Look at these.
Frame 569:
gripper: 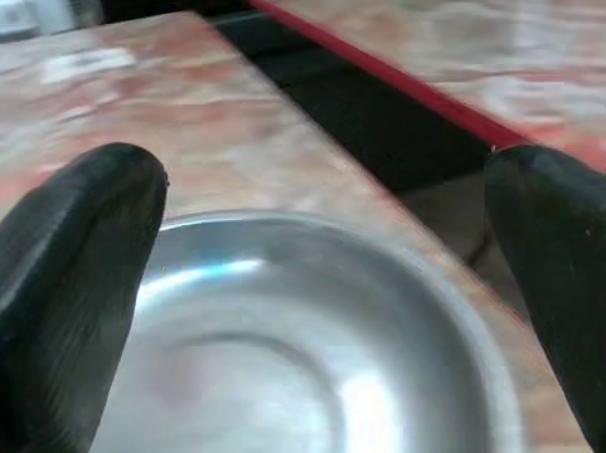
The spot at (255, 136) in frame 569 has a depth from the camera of 37.2 cm.
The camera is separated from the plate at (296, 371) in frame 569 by 18.9 cm.
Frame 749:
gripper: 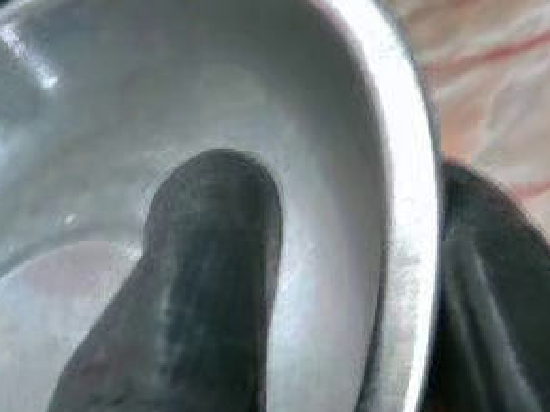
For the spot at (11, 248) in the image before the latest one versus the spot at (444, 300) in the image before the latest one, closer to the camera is the spot at (11, 248) in the image before the latest one.
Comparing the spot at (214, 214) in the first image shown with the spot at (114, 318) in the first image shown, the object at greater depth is the spot at (214, 214) in the first image shown.
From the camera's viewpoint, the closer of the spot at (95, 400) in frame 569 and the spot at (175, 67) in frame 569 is the spot at (95, 400) in frame 569.
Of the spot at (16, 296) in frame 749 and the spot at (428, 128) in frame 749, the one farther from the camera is the spot at (16, 296) in frame 749.
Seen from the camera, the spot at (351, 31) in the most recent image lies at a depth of 10.4 cm.
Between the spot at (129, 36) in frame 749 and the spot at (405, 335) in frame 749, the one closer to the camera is the spot at (405, 335) in frame 749.
